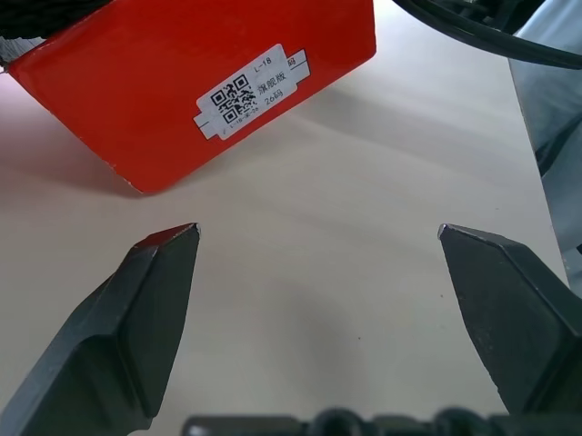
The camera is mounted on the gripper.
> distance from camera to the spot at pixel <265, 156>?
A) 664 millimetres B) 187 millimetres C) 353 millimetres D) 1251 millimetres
B) 187 millimetres
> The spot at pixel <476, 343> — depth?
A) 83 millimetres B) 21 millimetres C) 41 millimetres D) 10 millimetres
A) 83 millimetres
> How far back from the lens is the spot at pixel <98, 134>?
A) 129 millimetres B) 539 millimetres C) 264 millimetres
A) 129 millimetres
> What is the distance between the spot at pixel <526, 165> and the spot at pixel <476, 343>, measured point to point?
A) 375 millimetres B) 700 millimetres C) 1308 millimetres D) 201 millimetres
D) 201 millimetres
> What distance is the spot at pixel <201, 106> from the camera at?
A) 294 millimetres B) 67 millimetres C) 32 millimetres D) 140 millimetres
D) 140 millimetres
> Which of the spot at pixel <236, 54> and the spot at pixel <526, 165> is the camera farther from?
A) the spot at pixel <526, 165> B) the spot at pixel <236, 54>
A) the spot at pixel <526, 165>
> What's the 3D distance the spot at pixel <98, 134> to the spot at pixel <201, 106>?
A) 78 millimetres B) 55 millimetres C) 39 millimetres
C) 39 millimetres
